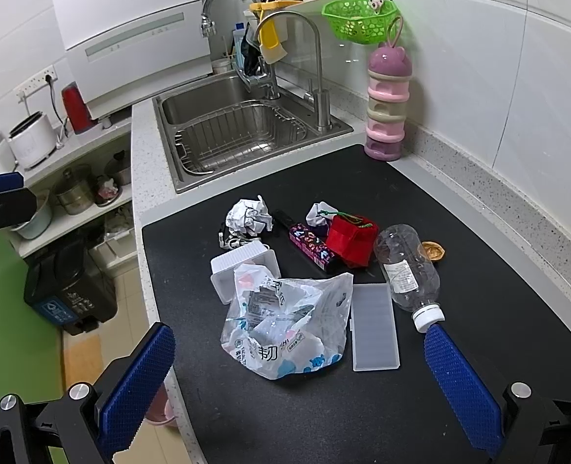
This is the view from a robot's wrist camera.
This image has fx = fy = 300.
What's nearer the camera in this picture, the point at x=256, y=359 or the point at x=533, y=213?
the point at x=256, y=359
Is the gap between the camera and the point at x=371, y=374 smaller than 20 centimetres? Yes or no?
no
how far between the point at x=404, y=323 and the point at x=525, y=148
~31 centimetres
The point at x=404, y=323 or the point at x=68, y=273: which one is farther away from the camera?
the point at x=68, y=273
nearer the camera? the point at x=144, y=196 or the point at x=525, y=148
the point at x=525, y=148
